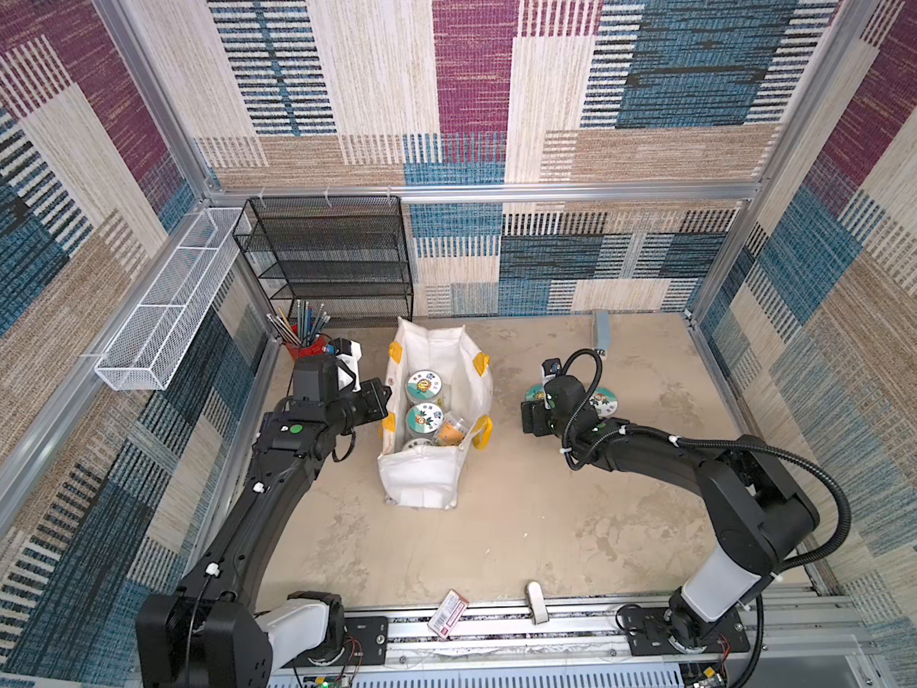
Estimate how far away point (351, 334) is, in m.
1.207
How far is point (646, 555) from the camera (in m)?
0.839
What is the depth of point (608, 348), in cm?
113.2
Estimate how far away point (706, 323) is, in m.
1.227
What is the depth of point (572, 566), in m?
0.831
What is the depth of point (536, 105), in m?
0.833
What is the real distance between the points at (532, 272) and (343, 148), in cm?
54.0
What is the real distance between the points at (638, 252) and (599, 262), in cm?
9.6
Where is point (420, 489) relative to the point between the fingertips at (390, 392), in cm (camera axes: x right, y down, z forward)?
4.8, 20.1, 7.4
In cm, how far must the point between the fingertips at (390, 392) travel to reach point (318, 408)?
22.0
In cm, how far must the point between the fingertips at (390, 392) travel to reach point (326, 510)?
30.3
